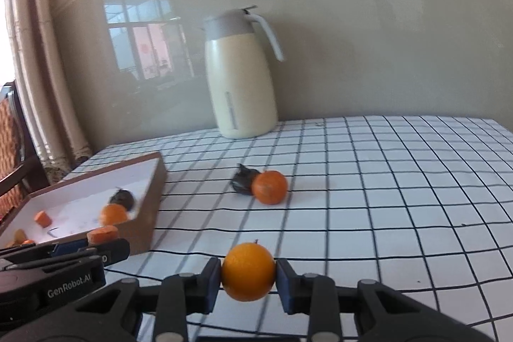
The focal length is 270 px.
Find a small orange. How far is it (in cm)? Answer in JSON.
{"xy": [269, 186], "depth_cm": 30.6}
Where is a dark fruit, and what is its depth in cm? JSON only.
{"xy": [241, 182], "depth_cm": 34.4}
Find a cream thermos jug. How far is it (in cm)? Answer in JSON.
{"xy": [240, 82], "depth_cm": 47.9}
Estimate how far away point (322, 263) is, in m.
0.228
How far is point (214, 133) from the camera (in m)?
0.609
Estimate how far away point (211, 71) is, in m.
0.488
